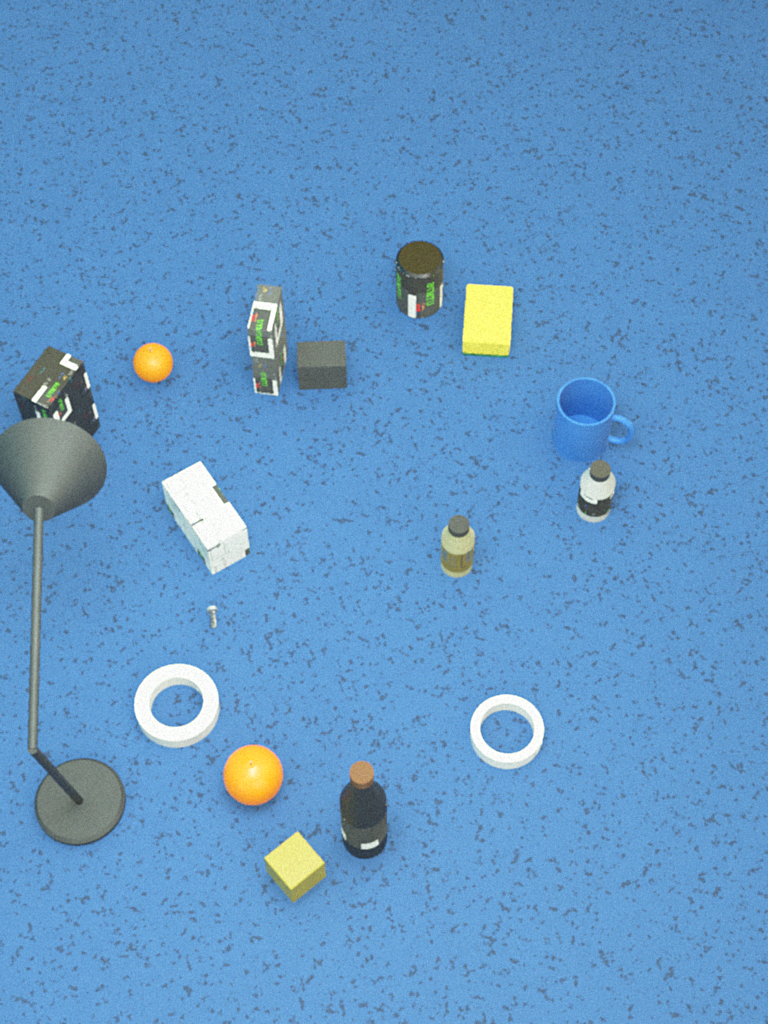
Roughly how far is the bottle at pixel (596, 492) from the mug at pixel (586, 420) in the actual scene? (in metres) approx. 0.19 m
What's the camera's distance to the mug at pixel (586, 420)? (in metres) approx. 2.65 m
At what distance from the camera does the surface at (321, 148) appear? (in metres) approx. 2.94 m
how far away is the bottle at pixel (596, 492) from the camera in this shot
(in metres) approx. 2.49 m
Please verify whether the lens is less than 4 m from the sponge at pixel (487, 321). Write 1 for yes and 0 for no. 1
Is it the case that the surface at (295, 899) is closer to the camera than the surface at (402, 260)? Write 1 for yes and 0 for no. 1
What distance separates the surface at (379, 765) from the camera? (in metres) approx. 2.37 m
